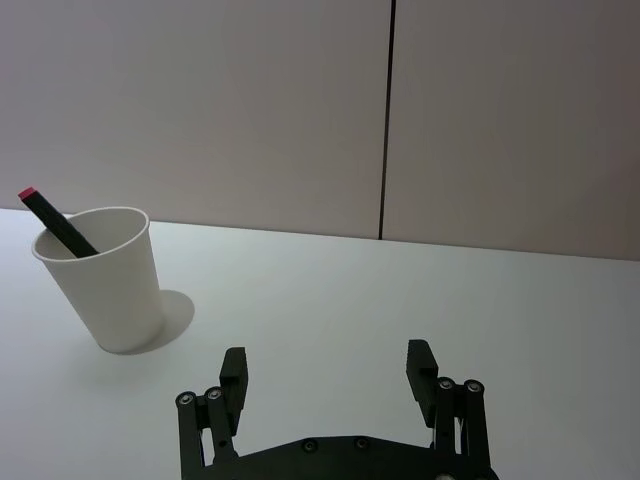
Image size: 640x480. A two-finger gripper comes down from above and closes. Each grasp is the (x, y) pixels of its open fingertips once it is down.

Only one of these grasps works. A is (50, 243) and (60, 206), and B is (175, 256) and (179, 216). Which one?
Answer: A

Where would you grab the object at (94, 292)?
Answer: [[3, 238], [72, 208]]

